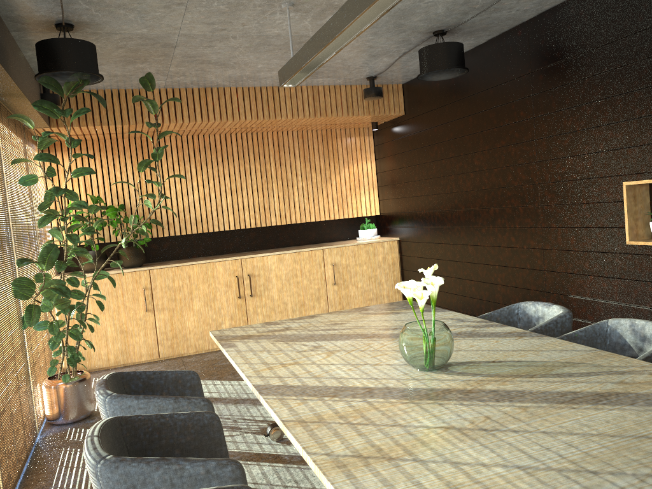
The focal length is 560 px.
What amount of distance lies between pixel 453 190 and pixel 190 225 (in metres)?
3.89

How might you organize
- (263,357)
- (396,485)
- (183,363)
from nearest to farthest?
(396,485) < (263,357) < (183,363)

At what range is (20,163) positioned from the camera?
5843mm

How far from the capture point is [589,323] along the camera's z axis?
17.1ft

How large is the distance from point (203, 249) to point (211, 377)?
2.50 m

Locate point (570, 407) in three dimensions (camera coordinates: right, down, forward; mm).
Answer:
(1005, 670, 2317)

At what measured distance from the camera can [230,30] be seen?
16.6 feet

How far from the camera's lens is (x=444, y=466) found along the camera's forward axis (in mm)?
1915

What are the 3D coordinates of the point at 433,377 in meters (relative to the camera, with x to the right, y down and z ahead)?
(0.55, 0.68, 2.88)

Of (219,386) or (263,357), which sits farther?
(219,386)

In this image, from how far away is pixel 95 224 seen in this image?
19.8ft

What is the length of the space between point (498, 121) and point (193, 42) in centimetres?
329

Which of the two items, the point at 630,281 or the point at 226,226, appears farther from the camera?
the point at 226,226

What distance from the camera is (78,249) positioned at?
5.16 metres

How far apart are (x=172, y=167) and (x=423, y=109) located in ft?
11.9

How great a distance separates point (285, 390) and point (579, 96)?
12.8ft

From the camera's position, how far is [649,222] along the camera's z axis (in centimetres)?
450

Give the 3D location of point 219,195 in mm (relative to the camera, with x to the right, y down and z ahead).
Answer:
(-1583, -723, 8383)

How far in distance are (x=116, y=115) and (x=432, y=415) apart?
5815 mm

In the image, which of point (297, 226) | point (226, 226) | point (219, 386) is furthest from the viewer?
point (297, 226)

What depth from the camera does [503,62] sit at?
19.6 ft

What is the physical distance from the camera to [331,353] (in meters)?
3.53

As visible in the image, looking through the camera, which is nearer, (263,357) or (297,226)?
(263,357)
